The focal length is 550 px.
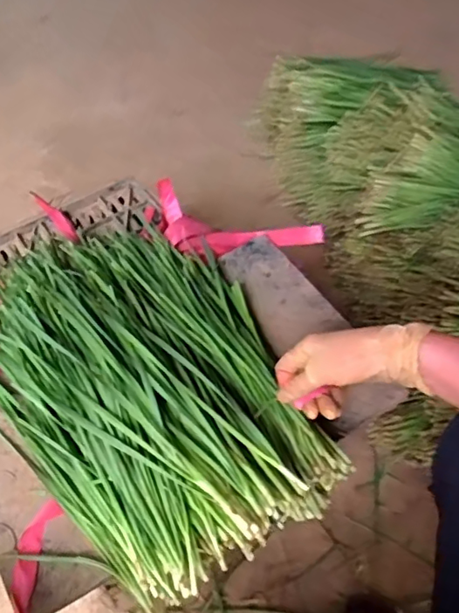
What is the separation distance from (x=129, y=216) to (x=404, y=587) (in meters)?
0.63

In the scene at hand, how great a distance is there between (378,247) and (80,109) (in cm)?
82.0

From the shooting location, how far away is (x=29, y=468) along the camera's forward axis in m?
0.53

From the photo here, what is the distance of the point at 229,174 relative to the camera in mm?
1226

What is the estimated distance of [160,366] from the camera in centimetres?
50.6

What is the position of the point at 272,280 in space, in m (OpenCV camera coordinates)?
(0.047, -0.028, 0.695)

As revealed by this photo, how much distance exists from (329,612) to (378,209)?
1.831 feet

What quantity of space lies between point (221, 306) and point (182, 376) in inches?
5.49

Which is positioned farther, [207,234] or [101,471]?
[207,234]

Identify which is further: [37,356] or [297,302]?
[297,302]

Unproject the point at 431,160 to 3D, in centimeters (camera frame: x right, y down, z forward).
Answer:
(25.4, -18.6, 79.9)

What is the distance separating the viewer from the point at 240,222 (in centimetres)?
118.5

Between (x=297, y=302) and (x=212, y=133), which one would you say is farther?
(x=212, y=133)

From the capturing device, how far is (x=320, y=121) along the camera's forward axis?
1017 millimetres

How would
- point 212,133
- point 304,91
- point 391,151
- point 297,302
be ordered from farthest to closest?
point 212,133 > point 304,91 > point 391,151 > point 297,302

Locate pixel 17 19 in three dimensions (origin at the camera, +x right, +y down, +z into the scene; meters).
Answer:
(-0.598, -0.793, 1.531)

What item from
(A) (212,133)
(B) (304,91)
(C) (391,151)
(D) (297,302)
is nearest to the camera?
(D) (297,302)

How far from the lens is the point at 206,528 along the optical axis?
44.3cm

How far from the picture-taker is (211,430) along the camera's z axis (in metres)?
0.46

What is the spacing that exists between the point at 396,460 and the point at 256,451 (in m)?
0.51

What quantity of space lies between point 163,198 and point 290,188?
0.948ft

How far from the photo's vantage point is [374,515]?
82.7 cm

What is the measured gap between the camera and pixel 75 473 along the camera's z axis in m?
0.50
